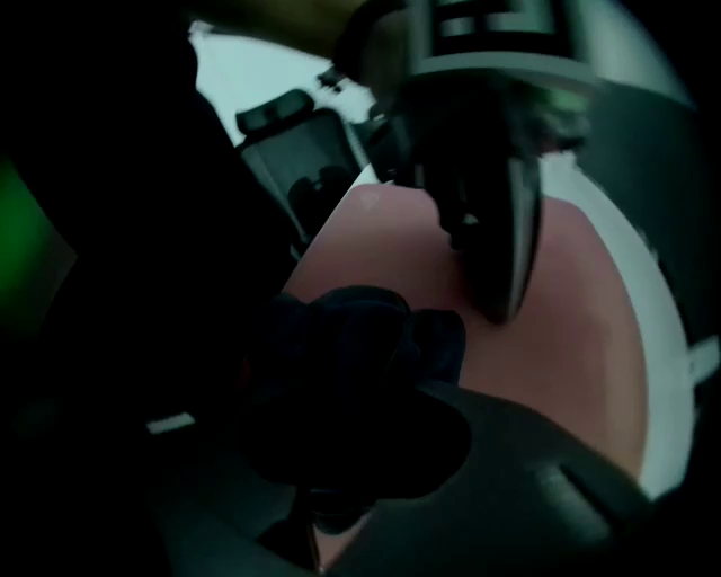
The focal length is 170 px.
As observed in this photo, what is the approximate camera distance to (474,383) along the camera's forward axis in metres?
0.093

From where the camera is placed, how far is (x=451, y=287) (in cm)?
13.1

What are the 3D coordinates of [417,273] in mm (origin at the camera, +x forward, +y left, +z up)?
(146, -51, 11)

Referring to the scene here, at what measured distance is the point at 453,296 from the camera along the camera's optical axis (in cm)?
12.7

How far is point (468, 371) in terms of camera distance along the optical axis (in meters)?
0.098

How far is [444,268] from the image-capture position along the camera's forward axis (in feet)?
0.462

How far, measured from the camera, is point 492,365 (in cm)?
9.4

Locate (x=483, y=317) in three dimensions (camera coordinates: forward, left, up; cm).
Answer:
(11.2, -9.5, -2.4)

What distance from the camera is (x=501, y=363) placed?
9.3 centimetres

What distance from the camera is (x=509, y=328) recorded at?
0.333 ft

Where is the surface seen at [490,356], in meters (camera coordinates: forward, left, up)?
(0.098, -0.092, -0.050)

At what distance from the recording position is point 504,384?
0.279ft
